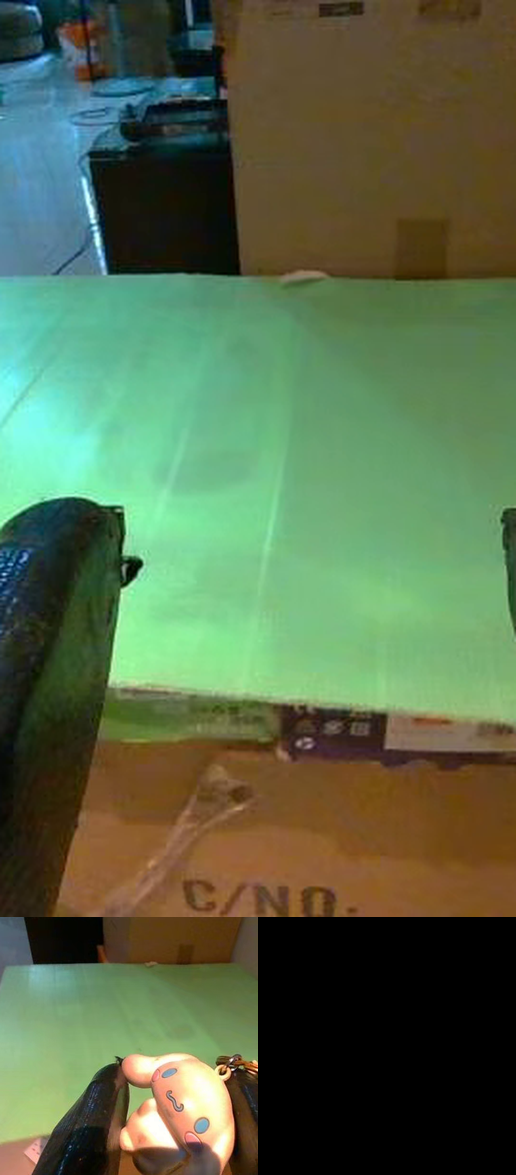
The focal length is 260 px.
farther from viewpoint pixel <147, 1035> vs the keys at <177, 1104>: pixel <147, 1035>
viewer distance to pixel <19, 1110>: 31.7 centimeters
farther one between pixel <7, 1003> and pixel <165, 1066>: pixel <7, 1003>
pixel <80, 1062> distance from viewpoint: 38.4 centimeters
